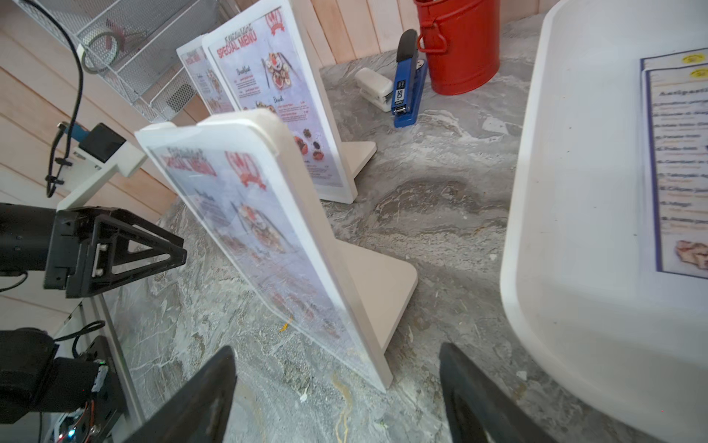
Quick one: depth of the point at x=120, y=89? Answer: Roughly 53.9 cm
Let me know the depth of the point at x=528, y=162. Answer: Roughly 18.0 cm
depth from camera for the point at x=492, y=28 Answer: Roughly 30.6 cm
So how far is the point at x=254, y=418 from the point at x=528, y=162? Answer: Roughly 33.0 cm
What's the depth of the point at x=367, y=101 in this frame? Answer: Roughly 46.7 cm
Compute the norm of the vector from the point at x=322, y=117 to the point at x=367, y=101. Answer: Roughly 22.2 cm
